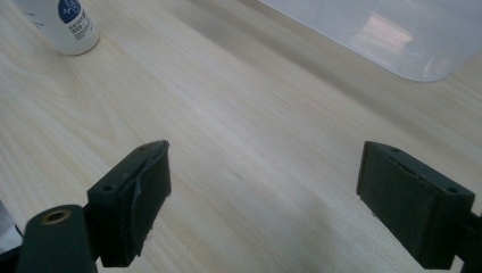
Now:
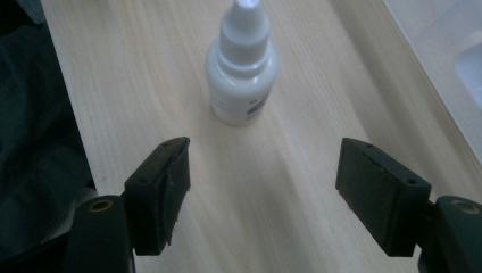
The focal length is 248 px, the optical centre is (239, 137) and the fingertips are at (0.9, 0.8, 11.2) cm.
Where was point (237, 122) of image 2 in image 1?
[74, 47]
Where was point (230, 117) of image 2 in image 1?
[63, 43]
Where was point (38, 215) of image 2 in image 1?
out of view
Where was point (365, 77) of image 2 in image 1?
out of view
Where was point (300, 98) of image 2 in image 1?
[129, 23]
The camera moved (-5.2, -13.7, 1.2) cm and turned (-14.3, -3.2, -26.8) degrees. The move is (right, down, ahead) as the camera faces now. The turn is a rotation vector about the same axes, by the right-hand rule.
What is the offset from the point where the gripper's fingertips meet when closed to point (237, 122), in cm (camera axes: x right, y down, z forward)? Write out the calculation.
Same point in image 1: (74, 47)
Lens distortion: small
Corrected for the turn = (74, 47) rotated by (14.3, 3.2, 26.8) degrees = (147, -101)
Parallax in y = -101 - 122 = -223 px
Pixels from centre = -101 - 137 = -238 px
Depth = (focal length * move down - pixels from centre * move ahead) / parallax = (248 * (-13.7) - (-238) * 1.2) / (-223) = (-3397.6 - (-285.6)) / (-223) = -3112 / (-223) = 14.0 cm
Right of the camera = (x - centre x) * depth / focal length = (237 - 239) * 14.0 / 248 = -0.1 cm
Down from the camera = (y - centre y) * depth / focal length = (122 - 137) * 14.0 / 248 = -0.8 cm
Offset = (right, down, depth) - fingertips = (-0.1, -0.8, 14.0) - (0.9, 0.8, 11.2) = (-1.0, -1.6, 2.8) cm
Between the fingers? no
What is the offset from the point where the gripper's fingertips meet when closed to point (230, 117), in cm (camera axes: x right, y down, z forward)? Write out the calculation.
Same point in image 1: (63, 43)
Lens distortion: small
Corrected for the turn = (63, 43) rotated by (14.3, 3.2, 26.8) degrees = (138, -112)
Parallax in y = -112 - 117 = -229 px
Pixels from centre = -112 - 137 = -249 px
Depth = (focal length * move down - pixels from centre * move ahead) / parallax = (248 * (-13.7) - (-249) * 1.2) / (-229) = (-3397.6 - (-298.8)) / (-229) = -3098.8 / (-229) = 13.5 cm
Right of the camera = (x - centre x) * depth / focal length = (230 - 239) * 13.5 / 248 = -0.5 cm
Down from the camera = (y - centre y) * depth / focal length = (117 - 137) * 13.5 / 248 = -1.1 cm
Offset = (right, down, depth) - fingertips = (-0.5, -1.1, 13.5) - (0.9, 0.8, 11.2) = (-1.4, -1.9, 2.3) cm
Between the fingers? no
